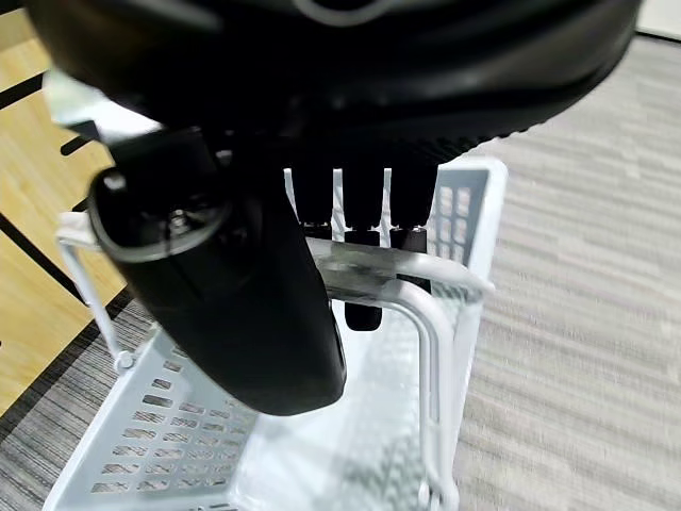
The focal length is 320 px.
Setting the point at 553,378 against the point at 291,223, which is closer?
the point at 291,223

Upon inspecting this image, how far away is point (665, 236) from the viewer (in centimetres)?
83.5

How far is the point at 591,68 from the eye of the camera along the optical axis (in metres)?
0.052

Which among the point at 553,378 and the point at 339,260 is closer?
the point at 339,260

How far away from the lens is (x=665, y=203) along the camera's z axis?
908 millimetres

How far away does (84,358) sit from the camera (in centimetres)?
69.4

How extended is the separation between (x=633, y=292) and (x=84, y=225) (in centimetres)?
99.2

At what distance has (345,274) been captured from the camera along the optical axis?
0.339ft

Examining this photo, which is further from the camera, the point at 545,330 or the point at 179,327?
the point at 545,330

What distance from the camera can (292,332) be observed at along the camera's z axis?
7.8 centimetres

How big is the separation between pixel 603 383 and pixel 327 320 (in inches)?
29.56

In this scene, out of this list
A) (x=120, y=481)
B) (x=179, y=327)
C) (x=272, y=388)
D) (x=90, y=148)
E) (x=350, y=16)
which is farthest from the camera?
(x=90, y=148)

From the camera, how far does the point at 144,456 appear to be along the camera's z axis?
0.267 m

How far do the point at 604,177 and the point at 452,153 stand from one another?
3.971ft

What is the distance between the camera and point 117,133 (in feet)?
0.163

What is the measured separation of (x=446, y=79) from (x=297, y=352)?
68 millimetres

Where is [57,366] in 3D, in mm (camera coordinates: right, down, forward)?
(-574, 206, 654)

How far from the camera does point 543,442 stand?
545 millimetres

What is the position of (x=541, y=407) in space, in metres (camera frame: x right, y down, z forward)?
(0.365, 0.255, 0.579)

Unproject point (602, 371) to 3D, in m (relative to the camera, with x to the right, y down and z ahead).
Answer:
(0.511, 0.204, 0.619)

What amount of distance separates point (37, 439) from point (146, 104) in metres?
0.863

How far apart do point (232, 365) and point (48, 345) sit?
28.22 inches

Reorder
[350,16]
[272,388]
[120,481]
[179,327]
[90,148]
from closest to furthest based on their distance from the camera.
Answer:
[350,16] < [179,327] < [272,388] < [120,481] < [90,148]
